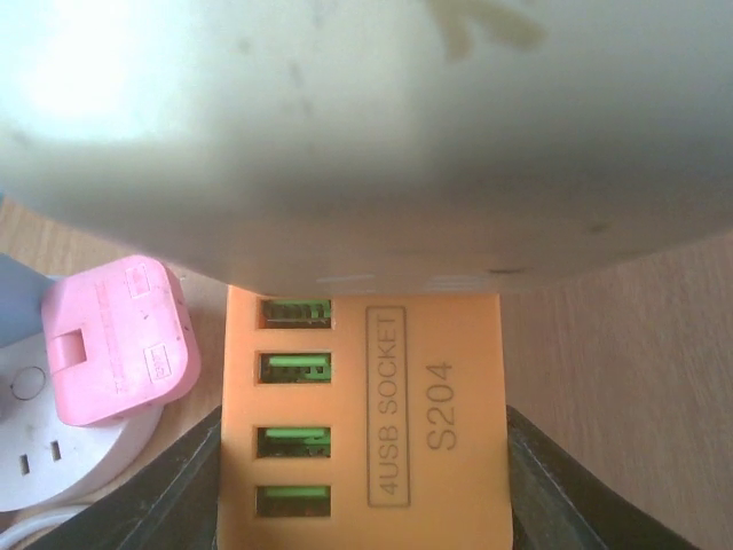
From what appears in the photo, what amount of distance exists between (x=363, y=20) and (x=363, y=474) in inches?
2.82

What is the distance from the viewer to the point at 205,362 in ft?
0.741

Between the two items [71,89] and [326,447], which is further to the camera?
[326,447]

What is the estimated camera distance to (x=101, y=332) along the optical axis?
0.606 feet

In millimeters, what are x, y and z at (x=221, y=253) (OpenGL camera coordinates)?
(-18, 2, -57)

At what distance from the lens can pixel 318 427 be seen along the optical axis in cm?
8.2

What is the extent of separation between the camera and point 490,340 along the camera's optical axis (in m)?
0.085

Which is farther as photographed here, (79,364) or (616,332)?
(616,332)

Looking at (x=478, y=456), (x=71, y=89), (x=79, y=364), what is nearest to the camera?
(x=71, y=89)

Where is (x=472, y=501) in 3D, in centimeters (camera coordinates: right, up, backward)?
(1.9, -4.1, -8.0)

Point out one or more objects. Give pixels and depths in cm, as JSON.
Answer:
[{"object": "cream plug", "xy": [109, 450], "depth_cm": 18.4}]

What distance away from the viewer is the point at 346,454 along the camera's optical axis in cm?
8.0

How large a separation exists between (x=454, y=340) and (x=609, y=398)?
0.177 metres

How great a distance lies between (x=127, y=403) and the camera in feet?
0.573

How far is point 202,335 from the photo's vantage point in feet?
0.758

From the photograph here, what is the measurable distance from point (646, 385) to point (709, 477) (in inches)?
1.81

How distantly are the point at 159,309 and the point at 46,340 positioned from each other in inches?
1.91

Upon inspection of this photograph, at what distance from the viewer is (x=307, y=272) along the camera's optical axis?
6.5 cm
